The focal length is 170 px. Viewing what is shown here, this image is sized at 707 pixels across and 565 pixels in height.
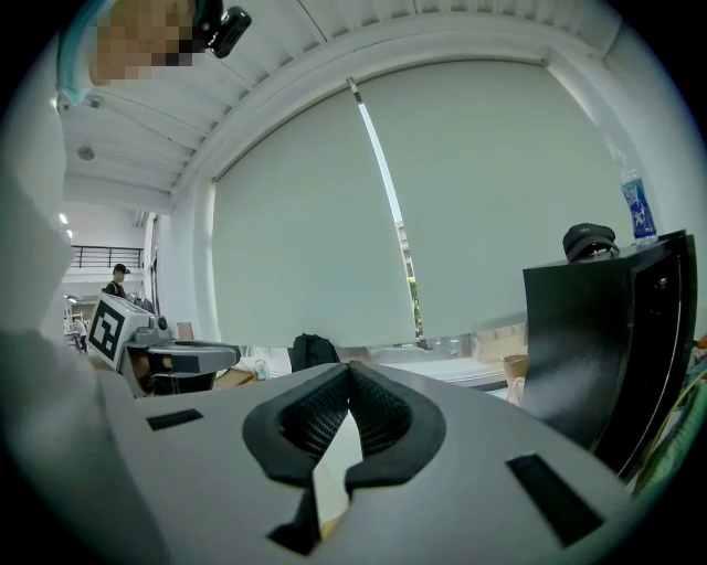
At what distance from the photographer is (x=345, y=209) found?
88.7 cm

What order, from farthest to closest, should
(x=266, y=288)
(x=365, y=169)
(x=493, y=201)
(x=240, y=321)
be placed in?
(x=240, y=321), (x=266, y=288), (x=365, y=169), (x=493, y=201)

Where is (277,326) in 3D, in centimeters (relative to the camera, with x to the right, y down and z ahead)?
(-52.3, 33.5, 107.6)

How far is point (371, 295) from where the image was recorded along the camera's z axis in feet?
2.79

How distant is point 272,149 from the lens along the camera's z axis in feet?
3.61

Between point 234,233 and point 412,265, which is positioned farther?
point 234,233

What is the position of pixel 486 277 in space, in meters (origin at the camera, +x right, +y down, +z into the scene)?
(0.602, -0.002, 0.634)

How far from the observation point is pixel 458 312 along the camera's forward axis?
26.82 inches

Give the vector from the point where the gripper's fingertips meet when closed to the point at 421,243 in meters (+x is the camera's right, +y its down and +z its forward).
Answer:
(0.327, -0.216, 0.634)

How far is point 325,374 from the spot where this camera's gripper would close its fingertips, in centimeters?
1.9

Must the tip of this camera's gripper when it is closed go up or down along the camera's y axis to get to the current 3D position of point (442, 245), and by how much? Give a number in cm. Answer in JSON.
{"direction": "up", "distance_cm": 20.3}

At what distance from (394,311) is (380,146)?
36.27 inches

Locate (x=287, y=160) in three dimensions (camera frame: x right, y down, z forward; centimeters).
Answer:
(-48.3, -87.1, 103.6)

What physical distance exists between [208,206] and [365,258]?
186.7cm

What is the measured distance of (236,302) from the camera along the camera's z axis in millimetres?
1241

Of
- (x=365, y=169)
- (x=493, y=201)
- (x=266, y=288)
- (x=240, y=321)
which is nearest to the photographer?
(x=493, y=201)

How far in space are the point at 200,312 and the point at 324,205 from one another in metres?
1.53

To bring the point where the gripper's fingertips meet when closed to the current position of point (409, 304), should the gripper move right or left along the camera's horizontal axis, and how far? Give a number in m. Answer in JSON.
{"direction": "right", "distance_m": 0.282}

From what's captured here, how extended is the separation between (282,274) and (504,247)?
1244 millimetres

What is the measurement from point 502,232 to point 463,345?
0.85m

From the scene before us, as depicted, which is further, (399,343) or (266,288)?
(266,288)

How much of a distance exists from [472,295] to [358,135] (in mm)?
1107

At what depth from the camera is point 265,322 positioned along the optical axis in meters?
1.12

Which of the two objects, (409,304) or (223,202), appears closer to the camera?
(409,304)

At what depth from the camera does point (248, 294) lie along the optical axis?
3.879 ft

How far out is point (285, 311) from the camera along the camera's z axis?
1.04 metres

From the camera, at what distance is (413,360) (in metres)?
1.22
